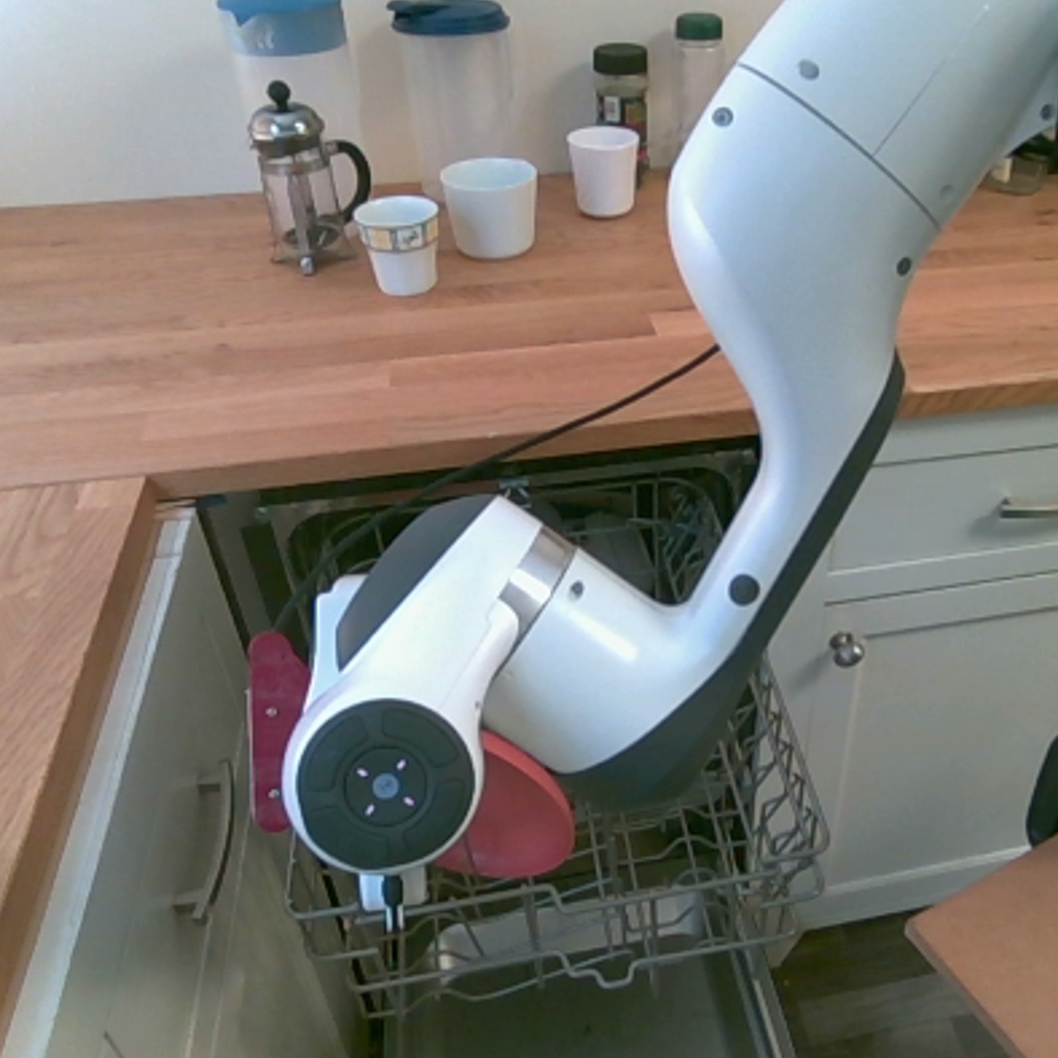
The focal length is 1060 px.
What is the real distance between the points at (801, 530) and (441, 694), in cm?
16.7
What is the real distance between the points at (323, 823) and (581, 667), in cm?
12.7
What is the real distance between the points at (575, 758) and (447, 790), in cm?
8.3
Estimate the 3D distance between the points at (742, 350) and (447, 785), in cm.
21.1
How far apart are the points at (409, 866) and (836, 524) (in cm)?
31.5
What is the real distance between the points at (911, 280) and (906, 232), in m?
0.027
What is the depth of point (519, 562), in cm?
47.9
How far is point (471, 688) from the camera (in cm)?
44.3
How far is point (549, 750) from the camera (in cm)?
50.0
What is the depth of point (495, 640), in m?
0.461
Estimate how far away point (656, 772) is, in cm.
49.0
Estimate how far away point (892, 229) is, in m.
0.389
